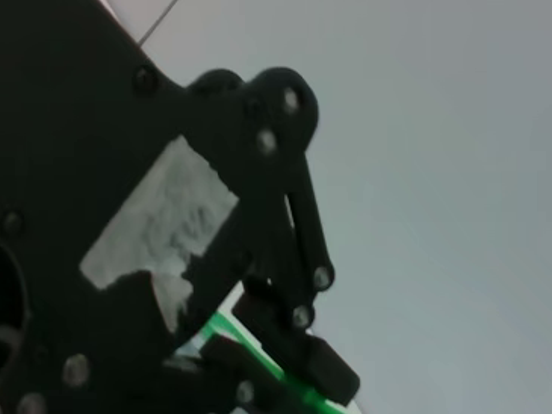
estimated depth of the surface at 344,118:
51.9 centimetres
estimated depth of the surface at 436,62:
48.6 centimetres
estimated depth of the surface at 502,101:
45.7 centimetres
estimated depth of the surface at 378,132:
50.2 centimetres
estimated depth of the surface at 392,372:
48.3 centimetres
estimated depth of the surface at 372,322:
49.2 centimetres
